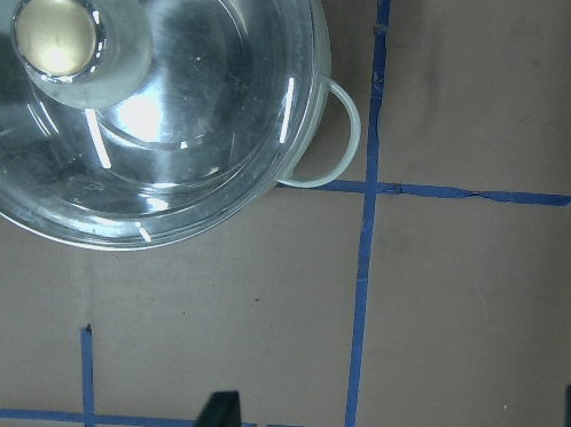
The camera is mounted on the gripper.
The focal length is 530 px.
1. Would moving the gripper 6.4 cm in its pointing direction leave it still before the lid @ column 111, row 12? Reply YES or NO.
YES.
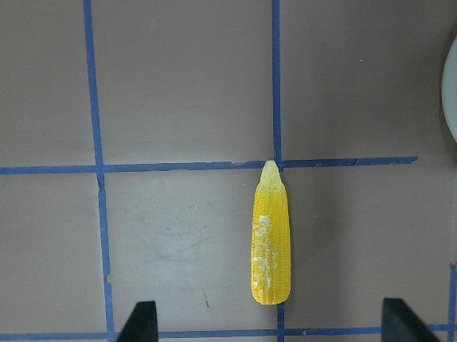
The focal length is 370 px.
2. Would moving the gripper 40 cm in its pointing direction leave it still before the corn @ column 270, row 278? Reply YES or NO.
NO.
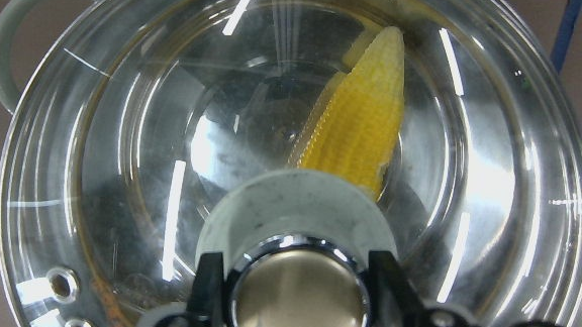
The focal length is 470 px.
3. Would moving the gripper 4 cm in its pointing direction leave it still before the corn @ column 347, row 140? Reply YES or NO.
YES.
